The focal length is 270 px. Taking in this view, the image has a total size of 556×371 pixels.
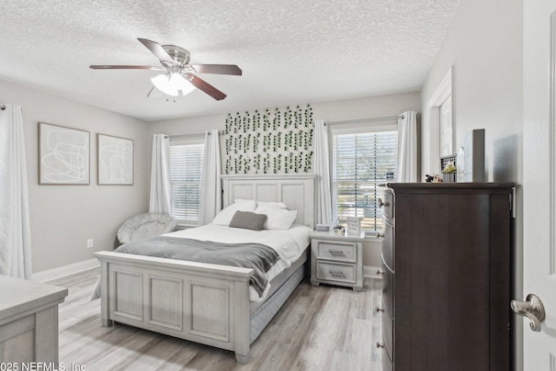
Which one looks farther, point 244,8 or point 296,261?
point 296,261

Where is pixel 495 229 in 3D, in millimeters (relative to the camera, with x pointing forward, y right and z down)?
(1117, 909, 183)

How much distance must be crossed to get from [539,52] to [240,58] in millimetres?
2419

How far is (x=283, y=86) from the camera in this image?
3.41 metres

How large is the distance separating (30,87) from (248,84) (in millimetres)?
2779

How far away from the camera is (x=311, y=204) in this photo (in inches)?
154

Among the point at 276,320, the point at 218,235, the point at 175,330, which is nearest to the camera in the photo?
the point at 175,330

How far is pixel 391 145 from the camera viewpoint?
12.3 feet

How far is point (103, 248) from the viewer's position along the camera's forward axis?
14.3ft

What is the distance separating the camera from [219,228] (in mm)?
3629

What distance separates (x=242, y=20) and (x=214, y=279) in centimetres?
198

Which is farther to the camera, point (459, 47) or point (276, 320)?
point (276, 320)

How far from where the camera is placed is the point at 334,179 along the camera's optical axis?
4.03 m

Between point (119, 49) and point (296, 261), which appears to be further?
point (296, 261)

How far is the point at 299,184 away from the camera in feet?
13.1

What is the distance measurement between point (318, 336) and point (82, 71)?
142 inches

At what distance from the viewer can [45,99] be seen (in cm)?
360

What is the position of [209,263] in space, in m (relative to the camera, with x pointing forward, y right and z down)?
(2.16, -0.55, 0.63)

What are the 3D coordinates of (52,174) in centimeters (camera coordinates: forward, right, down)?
(366, -307, -15)

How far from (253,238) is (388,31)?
7.61 feet

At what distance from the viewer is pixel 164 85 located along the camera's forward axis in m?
2.43

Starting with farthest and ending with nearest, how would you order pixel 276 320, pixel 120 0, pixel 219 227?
pixel 219 227
pixel 276 320
pixel 120 0

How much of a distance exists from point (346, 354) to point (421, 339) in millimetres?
1109
